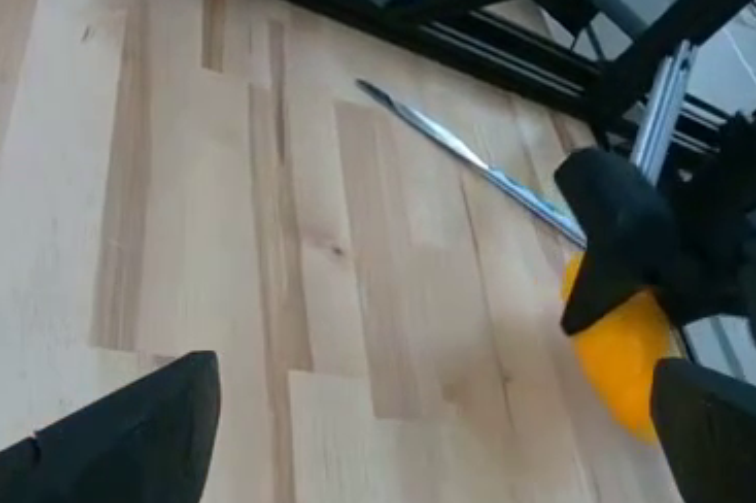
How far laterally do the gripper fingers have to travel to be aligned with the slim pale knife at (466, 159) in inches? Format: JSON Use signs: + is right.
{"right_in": 2.0}
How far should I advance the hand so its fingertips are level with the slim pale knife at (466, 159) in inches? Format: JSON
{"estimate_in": 14.7}
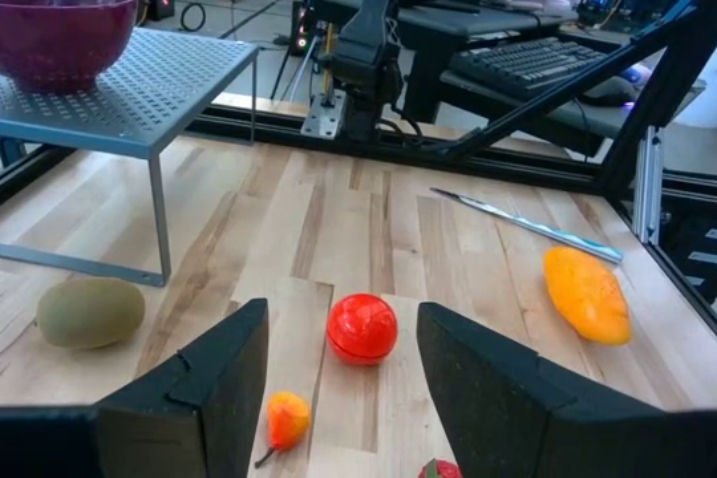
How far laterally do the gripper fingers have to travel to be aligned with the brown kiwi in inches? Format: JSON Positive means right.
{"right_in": -6.2}
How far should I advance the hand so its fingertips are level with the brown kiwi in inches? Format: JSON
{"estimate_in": 6.4}
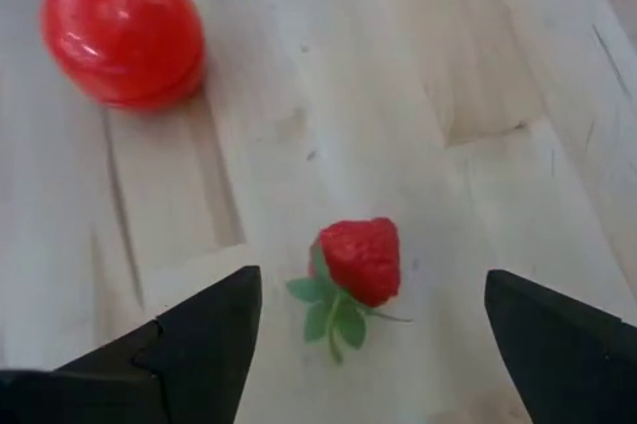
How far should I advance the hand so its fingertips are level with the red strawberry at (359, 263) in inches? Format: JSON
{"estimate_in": 0.8}
